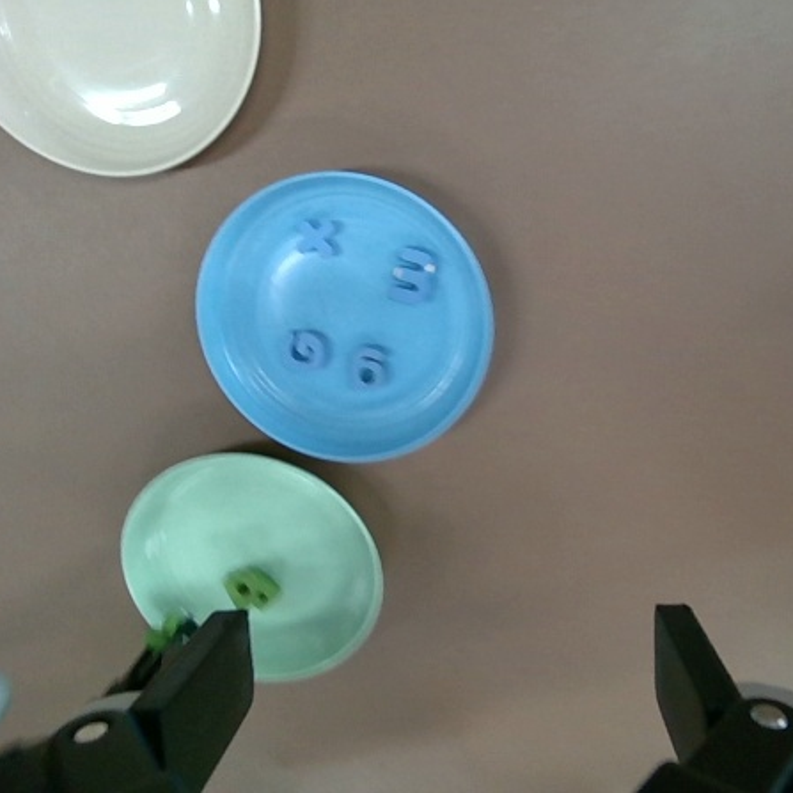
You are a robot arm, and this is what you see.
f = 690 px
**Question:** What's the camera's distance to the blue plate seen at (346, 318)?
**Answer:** Roughly 477mm.

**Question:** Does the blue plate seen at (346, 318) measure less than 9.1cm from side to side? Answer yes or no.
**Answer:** no

